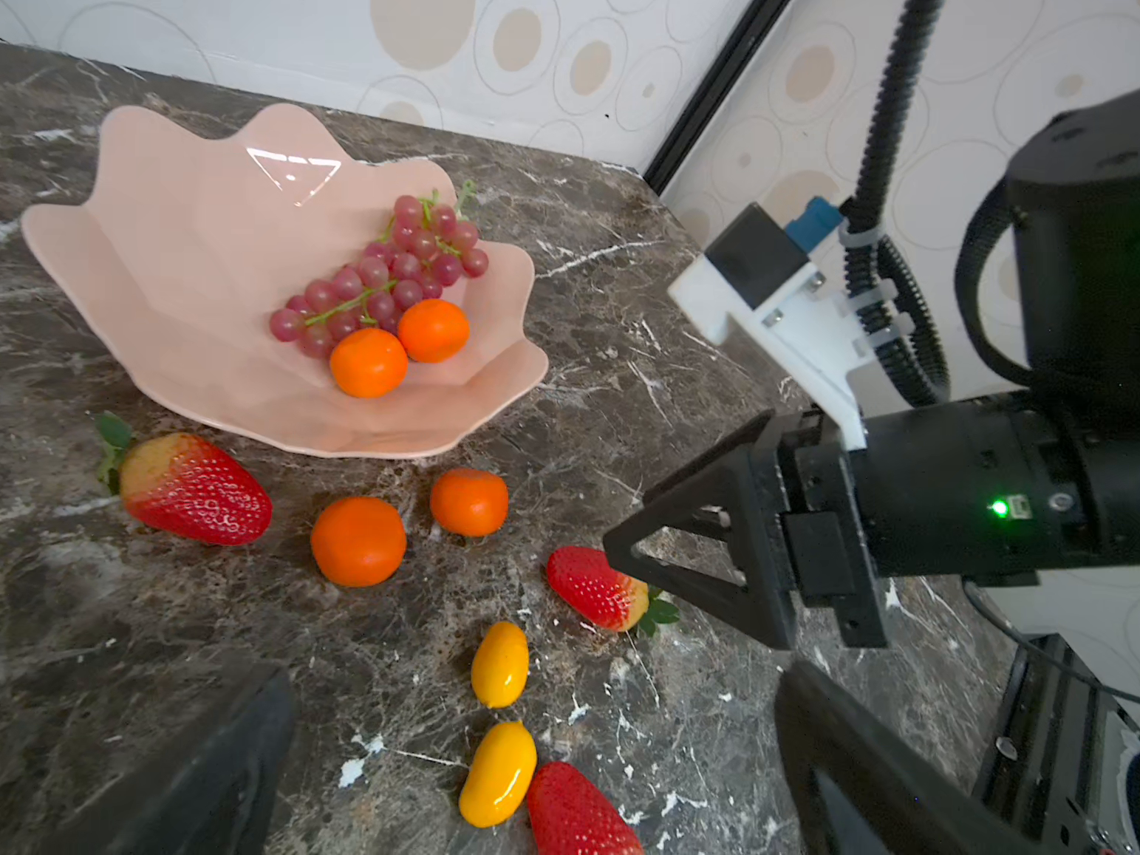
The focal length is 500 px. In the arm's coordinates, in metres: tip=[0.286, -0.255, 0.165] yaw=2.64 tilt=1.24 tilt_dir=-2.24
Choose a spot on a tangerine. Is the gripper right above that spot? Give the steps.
Tangerine: pixel (357, 533)
Spot straight below the gripper: (357, 802)
Offset right in the picture ~ -0.026 m
Offset up in the picture ~ 0.089 m
Picture right, in the arm's axes = (cos(yaw), sin(yaw)) = (cos(2.64), sin(2.64)) = (-0.877, 0.481)
Picture up, in the arm's axes = (-sin(yaw), cos(yaw)) = (-0.481, -0.877)
Move = offset right * picture right + offset up * picture up = -0.026 * (-0.877, 0.481) + 0.089 * (-0.481, -0.877) = (-0.020, -0.091) m
New position = tip + move = (0.286, -0.255) + (-0.020, -0.091) = (0.266, -0.346) m
Length of the move = sqrt((-0.020)**2 + (-0.091)**2) = 0.093 m
Lined up (within 0.02 m)? 0.093 >= 0.02, so no
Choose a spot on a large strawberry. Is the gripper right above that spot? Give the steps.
Large strawberry: pixel (180, 483)
Spot straight below the gripper: (357, 802)
Offset right in the picture ~ -0.100 m
Offset up in the picture ~ 0.095 m
Picture right, in the arm's axes = (cos(yaw), sin(yaw)) = (cos(2.64), sin(2.64)) = (-0.877, 0.481)
Picture up, in the arm's axes = (-sin(yaw), cos(yaw)) = (-0.481, -0.877)
Move = offset right * picture right + offset up * picture up = -0.100 * (-0.877, 0.481) + 0.095 * (-0.481, -0.877) = (0.042, -0.131) m
New position = tip + move = (0.286, -0.255) + (0.042, -0.131) = (0.328, -0.386) m
Length of the move = sqrt(0.042**2 + (-0.131)**2) = 0.138 m
Lined up (within 0.02 m)? 0.138 >= 0.02, so no
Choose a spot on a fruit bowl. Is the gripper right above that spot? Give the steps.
Fruit bowl: pixel (205, 228)
Spot straight below the gripper: (357, 802)
Offset right in the picture ~ -0.150 m
Offset up in the picture ~ 0.251 m
Picture right, in the arm's axes = (cos(yaw), sin(yaw)) = (cos(2.64), sin(2.64)) = (-0.877, 0.481)
Picture up, in the arm's axes = (-sin(yaw), cos(yaw)) = (-0.481, -0.877)
Move = offset right * picture right + offset up * picture up = -0.150 * (-0.877, 0.481) + 0.251 * (-0.481, -0.877) = (0.011, -0.292) m
New position = tip + move = (0.286, -0.255) + (0.011, -0.292) = (0.297, -0.547) m
Length of the move = sqrt(0.011**2 + (-0.292)**2) = 0.292 m
Lined up (within 0.02 m)? 0.292 >= 0.02, so no
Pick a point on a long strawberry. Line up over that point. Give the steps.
Long strawberry: pixel (609, 598)
Spot straight below the gripper: (357, 802)
Offset right in the picture ~ 0.110 m
Offset up in the picture ~ 0.084 m
Picture right, in the arm's axes = (cos(yaw), sin(yaw)) = (cos(2.64), sin(2.64)) = (-0.877, 0.481)
Picture up, in the arm's axes = (-sin(yaw), cos(yaw)) = (-0.481, -0.877)
Move = offset right * picture right + offset up * picture up = 0.110 * (-0.877, 0.481) + 0.084 * (-0.481, -0.877) = (-0.137, -0.021) m
New position = tip + move = (0.286, -0.255) + (-0.137, -0.021) = (0.149, -0.276) m
Length of the move = sqrt((-0.137)**2 + (-0.021)**2) = 0.139 m
Lined up before the move (within 0.02 m)? 0.139 >= 0.02, so no
